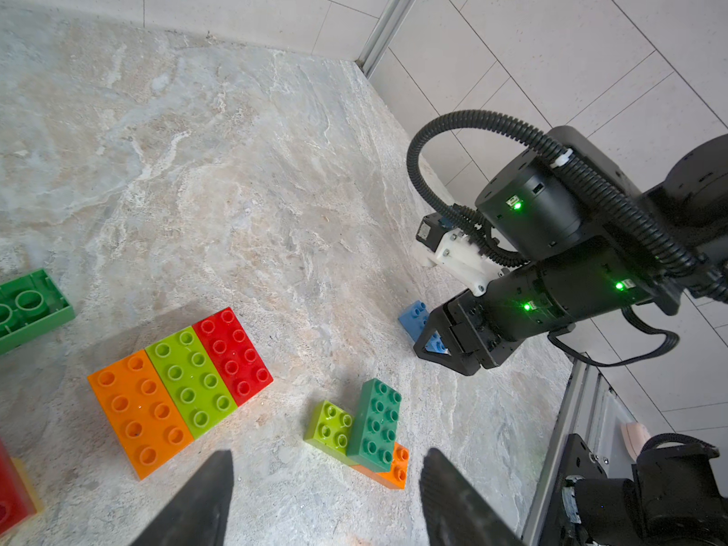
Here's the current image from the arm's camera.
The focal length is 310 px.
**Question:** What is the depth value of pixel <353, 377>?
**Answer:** 30.2 cm

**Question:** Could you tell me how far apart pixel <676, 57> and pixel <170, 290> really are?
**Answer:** 71.1 cm

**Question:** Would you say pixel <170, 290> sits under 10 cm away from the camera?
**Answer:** No

